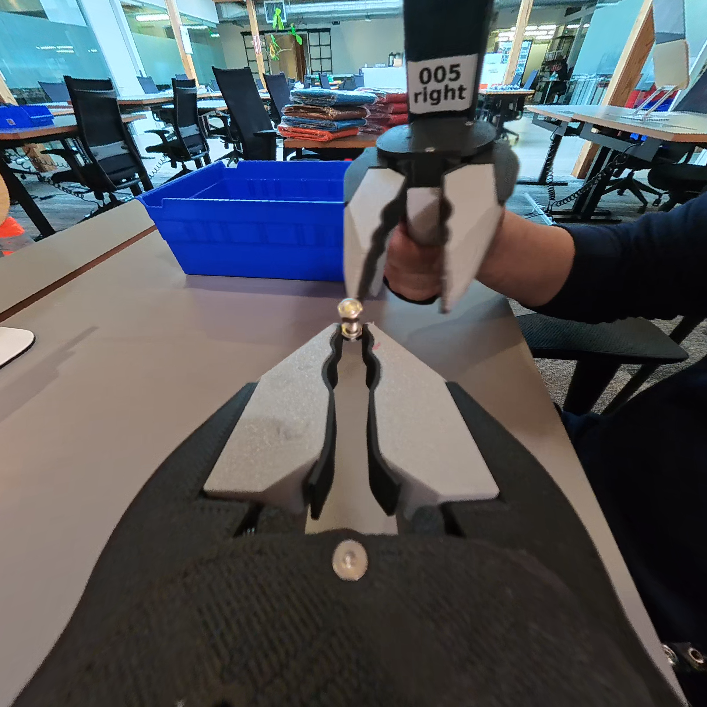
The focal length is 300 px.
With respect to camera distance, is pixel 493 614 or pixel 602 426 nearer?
pixel 493 614

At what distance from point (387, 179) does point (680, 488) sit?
1.008ft

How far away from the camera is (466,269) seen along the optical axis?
0.127 metres

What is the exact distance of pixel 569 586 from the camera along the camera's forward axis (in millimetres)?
50

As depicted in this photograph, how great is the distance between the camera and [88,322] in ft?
1.107

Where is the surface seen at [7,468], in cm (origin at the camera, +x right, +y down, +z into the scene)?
(-24.4, 8.1, 20.9)

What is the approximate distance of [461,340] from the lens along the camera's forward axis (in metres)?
0.303

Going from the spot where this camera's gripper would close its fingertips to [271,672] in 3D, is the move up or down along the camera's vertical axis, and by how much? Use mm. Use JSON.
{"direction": "down", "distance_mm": 56}

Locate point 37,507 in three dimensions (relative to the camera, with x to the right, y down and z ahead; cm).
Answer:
(-20.2, 9.9, 19.0)

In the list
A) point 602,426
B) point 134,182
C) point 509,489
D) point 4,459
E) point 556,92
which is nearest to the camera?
point 509,489

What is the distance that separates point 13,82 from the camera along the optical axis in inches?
173.18

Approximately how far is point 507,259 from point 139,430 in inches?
13.71

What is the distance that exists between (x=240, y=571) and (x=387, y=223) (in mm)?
164

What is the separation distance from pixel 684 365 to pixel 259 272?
1.800m

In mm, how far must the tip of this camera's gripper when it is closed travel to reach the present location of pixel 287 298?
236

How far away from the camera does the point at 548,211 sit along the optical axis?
2.678 meters

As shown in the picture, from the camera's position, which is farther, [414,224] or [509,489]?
[414,224]

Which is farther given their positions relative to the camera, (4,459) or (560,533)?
(4,459)

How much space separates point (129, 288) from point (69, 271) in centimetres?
13.0

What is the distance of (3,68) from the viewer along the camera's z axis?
4278mm

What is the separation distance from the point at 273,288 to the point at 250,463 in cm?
34.4

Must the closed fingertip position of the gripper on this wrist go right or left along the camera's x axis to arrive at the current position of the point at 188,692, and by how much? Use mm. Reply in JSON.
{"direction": "left", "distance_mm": 20}

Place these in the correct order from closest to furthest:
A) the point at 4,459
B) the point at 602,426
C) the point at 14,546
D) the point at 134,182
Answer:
the point at 14,546
the point at 4,459
the point at 602,426
the point at 134,182

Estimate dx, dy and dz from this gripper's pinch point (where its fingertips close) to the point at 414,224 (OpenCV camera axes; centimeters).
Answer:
(4.2, -7.3, 4.9)

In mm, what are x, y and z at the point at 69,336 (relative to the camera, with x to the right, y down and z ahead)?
(-306, -18, 319)

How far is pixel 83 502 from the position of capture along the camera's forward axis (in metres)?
0.192

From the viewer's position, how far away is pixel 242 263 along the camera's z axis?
0.389m
